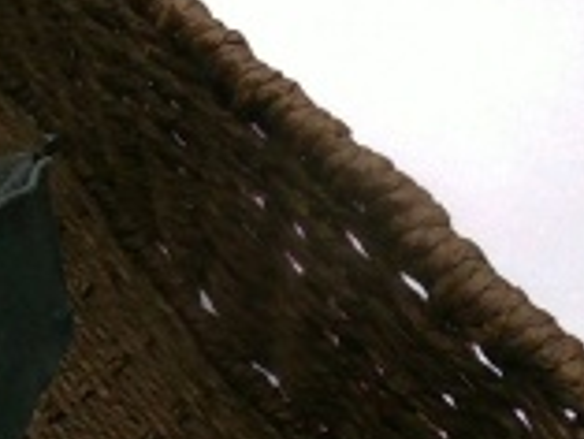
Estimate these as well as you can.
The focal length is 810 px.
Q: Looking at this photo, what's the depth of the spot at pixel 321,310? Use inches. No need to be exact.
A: 7 in
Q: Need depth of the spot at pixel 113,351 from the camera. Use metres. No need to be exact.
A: 0.24 m
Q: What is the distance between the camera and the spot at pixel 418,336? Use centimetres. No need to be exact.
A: 14 cm
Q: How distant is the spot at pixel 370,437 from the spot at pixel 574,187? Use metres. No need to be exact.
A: 0.15 m
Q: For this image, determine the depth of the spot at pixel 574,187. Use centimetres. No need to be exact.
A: 29 cm
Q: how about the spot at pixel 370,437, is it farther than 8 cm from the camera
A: yes
